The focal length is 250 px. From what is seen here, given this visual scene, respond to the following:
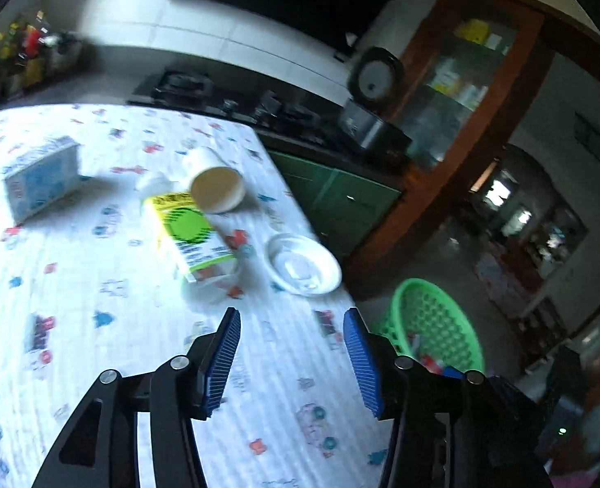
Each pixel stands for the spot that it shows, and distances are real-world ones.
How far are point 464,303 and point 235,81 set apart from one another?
2863mm

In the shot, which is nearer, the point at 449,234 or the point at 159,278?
the point at 159,278

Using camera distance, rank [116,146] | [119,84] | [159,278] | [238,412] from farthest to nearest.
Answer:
1. [119,84]
2. [116,146]
3. [159,278]
4. [238,412]

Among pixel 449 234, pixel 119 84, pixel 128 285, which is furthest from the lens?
pixel 449 234

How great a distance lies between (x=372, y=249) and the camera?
4.076 feet

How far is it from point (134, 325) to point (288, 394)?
5.57 inches

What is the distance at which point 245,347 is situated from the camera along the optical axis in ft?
0.669

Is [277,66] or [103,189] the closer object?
[103,189]

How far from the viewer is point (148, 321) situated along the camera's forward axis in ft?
0.575

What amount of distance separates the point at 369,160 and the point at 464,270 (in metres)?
3.008

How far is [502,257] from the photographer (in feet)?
11.560

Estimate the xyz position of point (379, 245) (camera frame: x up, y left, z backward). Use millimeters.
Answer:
(-5, -393, -1211)

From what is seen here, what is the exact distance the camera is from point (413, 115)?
1.077 meters

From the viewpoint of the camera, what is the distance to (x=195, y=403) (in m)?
0.059

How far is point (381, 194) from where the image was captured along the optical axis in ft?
3.371

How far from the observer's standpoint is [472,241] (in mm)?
4417

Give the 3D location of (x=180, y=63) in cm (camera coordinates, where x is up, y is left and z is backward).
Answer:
(76.0, 48.8, -76.8)

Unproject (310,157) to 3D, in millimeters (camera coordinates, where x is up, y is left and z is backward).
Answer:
(280, -35, -784)

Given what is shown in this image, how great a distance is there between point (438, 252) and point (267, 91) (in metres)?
2.873

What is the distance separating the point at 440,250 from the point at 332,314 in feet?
10.748

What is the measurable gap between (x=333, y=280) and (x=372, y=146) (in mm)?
769

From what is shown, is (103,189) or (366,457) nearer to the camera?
(366,457)

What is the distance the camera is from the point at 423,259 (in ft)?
8.195
